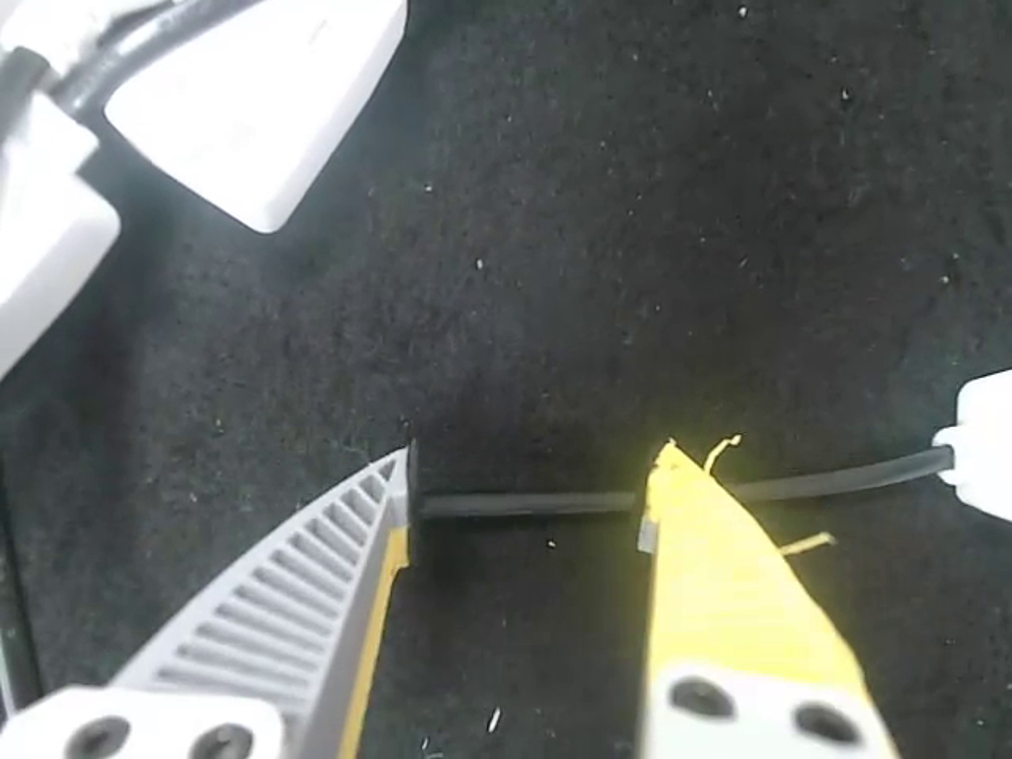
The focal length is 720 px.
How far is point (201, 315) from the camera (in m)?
0.14
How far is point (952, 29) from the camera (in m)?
0.17
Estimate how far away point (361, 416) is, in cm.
13.9
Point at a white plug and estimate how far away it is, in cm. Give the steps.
Pixel: (978, 438)
Opposite edges: (972, 381), (972, 505)
Size in the image = 505 - 381 = 124 px
Real size: about 2.7 cm
Depth = focal length * real size / size in the image = 720 * 2.7 / 124 = 15.7 cm
